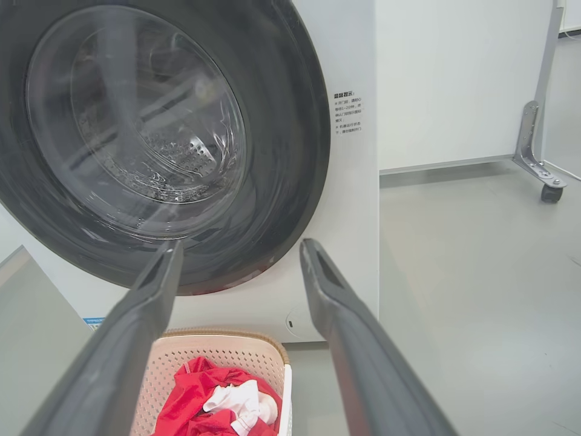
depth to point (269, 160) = 388 millimeters
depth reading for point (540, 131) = 1031 millimeters
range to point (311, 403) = 516 millimeters
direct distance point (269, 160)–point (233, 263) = 165 millimeters
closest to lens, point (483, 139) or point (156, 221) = point (156, 221)
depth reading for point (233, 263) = 446 millimeters
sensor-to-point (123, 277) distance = 462 millimeters
